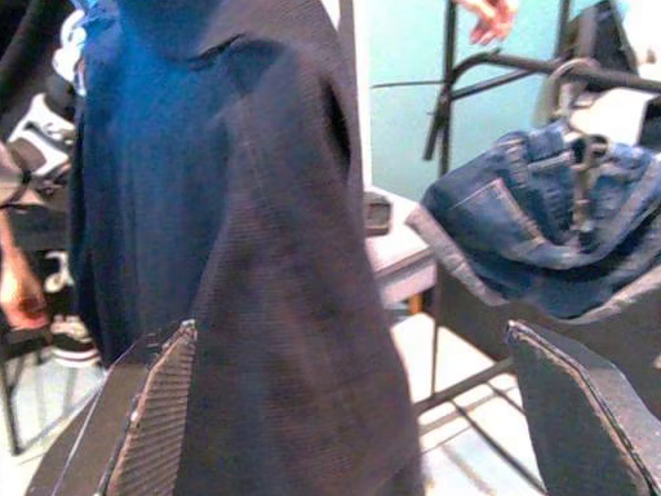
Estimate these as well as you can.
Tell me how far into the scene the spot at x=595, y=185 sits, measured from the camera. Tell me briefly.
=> Close to 66 centimeters.
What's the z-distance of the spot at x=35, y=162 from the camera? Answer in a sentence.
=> Its depth is about 47 centimeters.
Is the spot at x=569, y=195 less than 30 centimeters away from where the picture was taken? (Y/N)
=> N
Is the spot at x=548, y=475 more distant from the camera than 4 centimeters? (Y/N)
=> Y
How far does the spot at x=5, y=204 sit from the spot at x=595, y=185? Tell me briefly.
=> ~66 centimeters
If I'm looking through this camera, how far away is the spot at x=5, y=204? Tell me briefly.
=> 47 centimeters, roughly.
